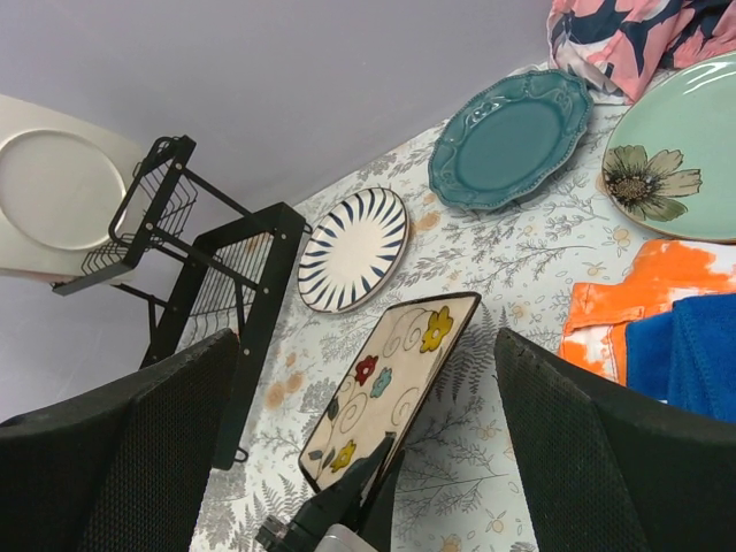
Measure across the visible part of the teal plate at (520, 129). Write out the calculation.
True size: about 20.1 cm
Edge pixels: (442, 201), (574, 77)
Size in pixels = sqrt((574 - 442)^2 + (201 - 77)^2) = 181 px
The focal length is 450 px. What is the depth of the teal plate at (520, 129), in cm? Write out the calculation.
Depth = focal length * true size / size in pixels = 450 * 20.1 / 181 = 50.0 cm
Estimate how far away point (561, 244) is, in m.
0.449
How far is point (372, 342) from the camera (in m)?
0.515
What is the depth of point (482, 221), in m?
0.529
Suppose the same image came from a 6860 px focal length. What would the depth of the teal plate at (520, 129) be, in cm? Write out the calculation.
Depth = focal length * true size / size in pixels = 6860 * 20.1 / 181 = 761.8 cm
